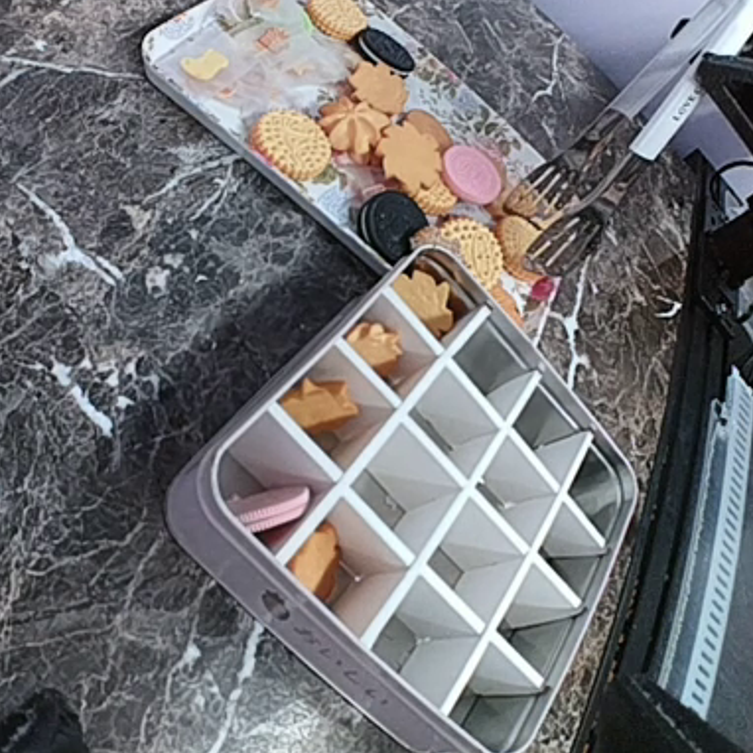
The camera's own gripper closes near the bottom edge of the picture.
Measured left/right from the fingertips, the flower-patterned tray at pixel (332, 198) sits 0.3 cm to the left.
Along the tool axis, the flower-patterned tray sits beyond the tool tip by 32.5 cm.
